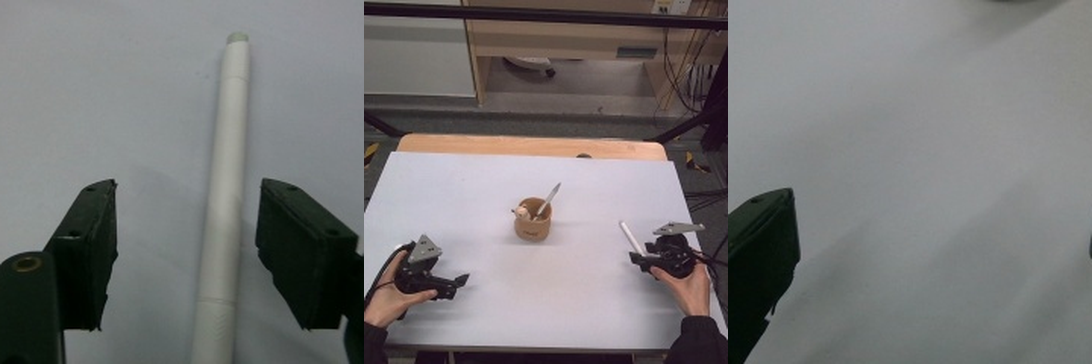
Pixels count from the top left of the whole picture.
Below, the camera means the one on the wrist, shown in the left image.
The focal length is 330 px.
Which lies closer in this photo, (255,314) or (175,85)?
(255,314)

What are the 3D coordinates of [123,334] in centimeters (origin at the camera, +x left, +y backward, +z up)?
(2.0, -11.1, -5.2)

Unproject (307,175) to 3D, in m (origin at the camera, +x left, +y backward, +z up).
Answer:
(-0.050, -0.135, 0.003)

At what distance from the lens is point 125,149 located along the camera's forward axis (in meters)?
0.14

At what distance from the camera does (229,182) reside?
0.13 m

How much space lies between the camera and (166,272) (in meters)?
0.12

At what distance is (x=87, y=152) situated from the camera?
0.14 meters

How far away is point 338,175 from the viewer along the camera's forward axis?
0.443 feet

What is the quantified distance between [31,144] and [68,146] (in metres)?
0.02

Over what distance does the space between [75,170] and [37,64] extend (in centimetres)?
6.6

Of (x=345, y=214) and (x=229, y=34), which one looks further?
(x=229, y=34)

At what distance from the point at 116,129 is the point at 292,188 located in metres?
0.08

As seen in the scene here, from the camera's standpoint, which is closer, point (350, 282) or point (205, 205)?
point (350, 282)

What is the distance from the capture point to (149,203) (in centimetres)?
13.1

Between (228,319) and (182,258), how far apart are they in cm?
2.6

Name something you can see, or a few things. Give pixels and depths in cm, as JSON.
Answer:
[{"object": "stick", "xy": [226, 197], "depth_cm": 12.4}]

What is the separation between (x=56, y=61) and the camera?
16.2cm

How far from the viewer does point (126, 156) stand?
140 mm
